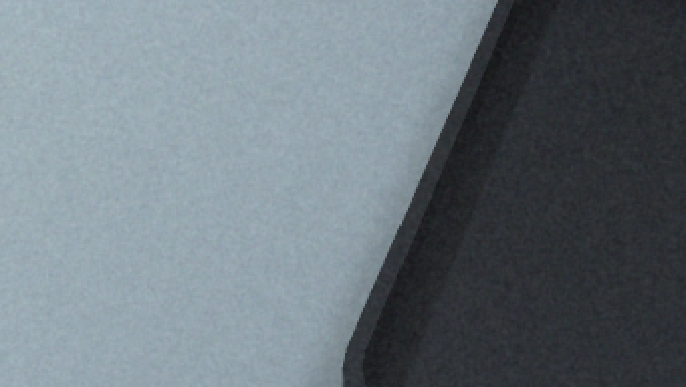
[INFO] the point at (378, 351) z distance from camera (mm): 749
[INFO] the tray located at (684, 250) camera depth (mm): 783
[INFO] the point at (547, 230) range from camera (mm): 791
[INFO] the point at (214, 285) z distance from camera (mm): 776
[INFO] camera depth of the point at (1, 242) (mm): 792
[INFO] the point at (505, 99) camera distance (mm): 843
